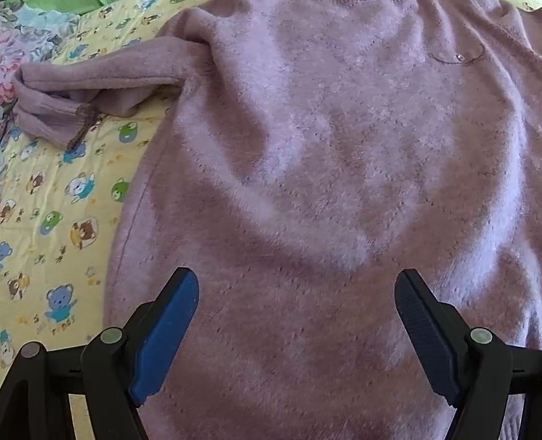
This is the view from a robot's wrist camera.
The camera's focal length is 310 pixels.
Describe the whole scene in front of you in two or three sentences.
A large mauve garment with a soft, fuzzy look is spread over a pale yellow printed cloth, and a strip of it is folded at the upper left. The cloth has small colourful pictures on it, some of them blue and green. My two black gripper fingers reach in from the bottom of the view.
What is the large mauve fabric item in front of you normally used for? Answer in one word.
Wearing
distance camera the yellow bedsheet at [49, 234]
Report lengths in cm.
23.3 centimetres
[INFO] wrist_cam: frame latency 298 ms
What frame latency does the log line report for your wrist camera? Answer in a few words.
298 ms
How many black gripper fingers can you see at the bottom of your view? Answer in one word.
Two
